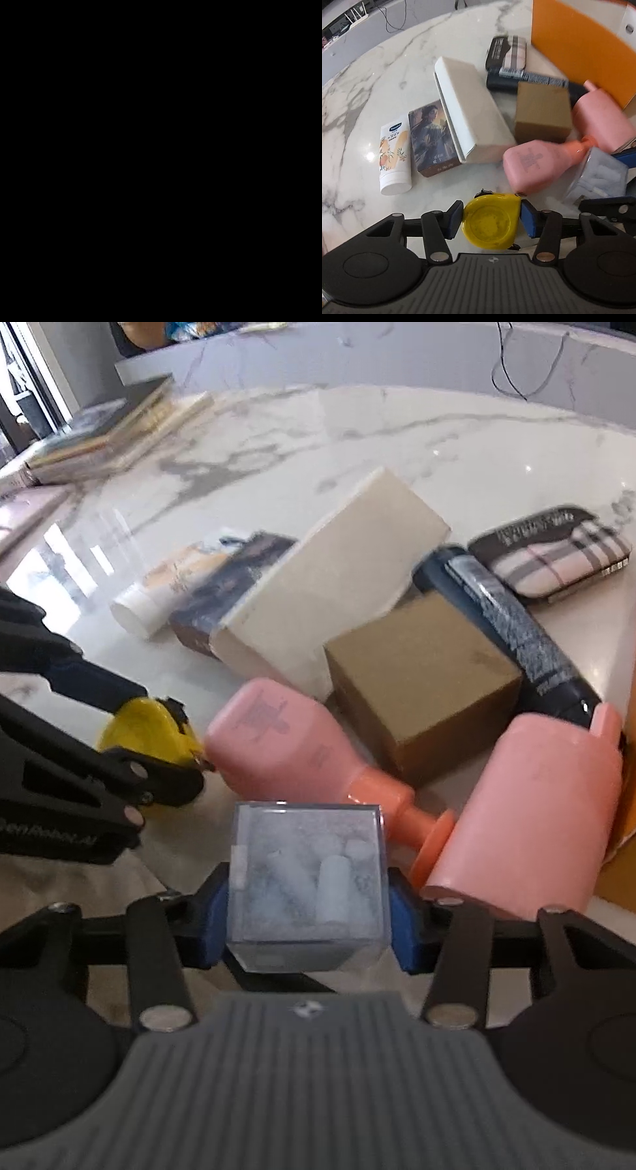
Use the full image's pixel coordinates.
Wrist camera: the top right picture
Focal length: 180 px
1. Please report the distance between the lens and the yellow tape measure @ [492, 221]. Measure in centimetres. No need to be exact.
About 15 centimetres
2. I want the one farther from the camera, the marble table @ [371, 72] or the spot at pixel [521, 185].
The marble table @ [371, 72]
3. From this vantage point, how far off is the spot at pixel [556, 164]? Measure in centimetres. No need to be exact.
About 15 centimetres
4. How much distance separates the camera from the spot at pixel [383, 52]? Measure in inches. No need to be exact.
About 14 inches
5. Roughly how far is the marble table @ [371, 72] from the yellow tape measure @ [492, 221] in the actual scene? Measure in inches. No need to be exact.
About 16 inches
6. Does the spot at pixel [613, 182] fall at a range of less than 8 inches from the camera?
Yep
